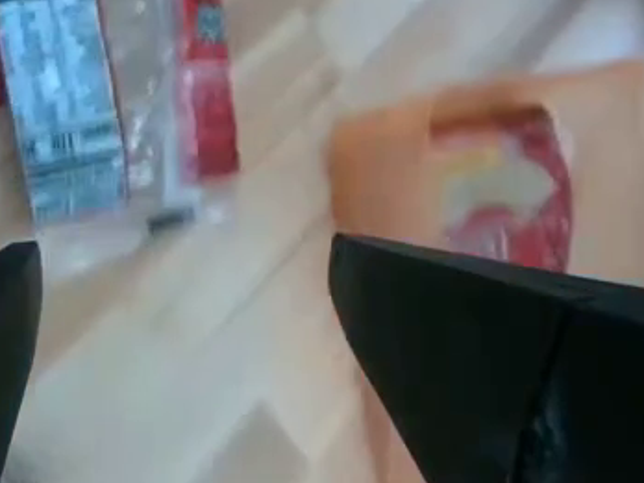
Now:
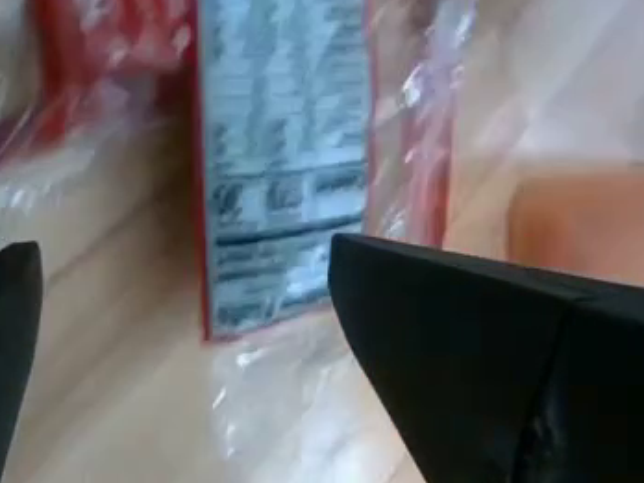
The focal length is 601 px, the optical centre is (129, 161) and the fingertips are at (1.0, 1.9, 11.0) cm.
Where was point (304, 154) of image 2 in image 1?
[71, 118]
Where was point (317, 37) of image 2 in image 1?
[72, 55]
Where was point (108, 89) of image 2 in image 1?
out of view
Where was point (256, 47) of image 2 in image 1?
[33, 66]
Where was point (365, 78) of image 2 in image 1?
[107, 71]
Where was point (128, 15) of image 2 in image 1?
out of view
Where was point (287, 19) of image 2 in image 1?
[50, 49]
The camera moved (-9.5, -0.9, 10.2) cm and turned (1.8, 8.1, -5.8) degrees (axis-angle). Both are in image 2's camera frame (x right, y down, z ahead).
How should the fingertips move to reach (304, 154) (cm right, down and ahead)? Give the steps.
Match in image 1: (71, 118)
Lens distortion: small
With the camera's turn undone = (71, 118) rotated by (-1.8, -8.1, 5.8) degrees = (-12, 126)
Parallax in x = -12 − 304 = -316 px
Pixels from centre = -12 − 129 = -141 px
Depth = (focal length × move right − pixels from centre × move ahead) / parallax = (601 × (-9.5) − (-141) × 10.2) / (-316) = (-5709.5 − (-1438.2)) / (-316) = -4271.3 / (-316) = 13.5 cm
Right of the camera = (x − centre x) × depth / focal length = (304 − 129) × 13.5 / 601 = 3.9 cm
Down from the camera = (y − centre y) × depth / focal length = (154 − 161) × 13.5 / 601 = -0.2 cm
Offset = (right, down, depth) − fingertips = (3.9, -0.2, 13.5) − (1.0, 1.9, 11.0) = (2.9, -2.1, 2.5) cm
If I closed now, would that point be between the fingertips? no
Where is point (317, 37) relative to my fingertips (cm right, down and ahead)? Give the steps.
Match in image 1: (72, 55)
Lens distortion: small
With the camera's turn undone = (72, 55) rotated by (-1.8, -8.1, 5.8) degrees = (-4, 63)
Parallax in x = -4 − 317 = -321 px
Pixels from centre = -4 − 129 = -133 px
Depth = (focal length × move right − pixels from centre × move ahead) / parallax = (601 × (-9.5) − (-133) × 10.2) / (-321) = (-5709.5 − (-1356.6)) / (-321) = -4352.9 / (-321) = 13.6 cm
Right of the camera = (x − centre x) × depth / focal length = (317 − 129) × 13.6 / 601 = 4.3 cm
Down from the camera = (y − centre y) × depth / focal length = (37 − 161) × 13.6 / 601 = -2.8 cm
Offset = (right, down, depth) − fingertips = (4.3, -2.8, 13.6) − (1.0, 1.9, 11.0) = (3.3, -4.7, 2.6) cm
If I closed now, would that point be between the fingertips? no
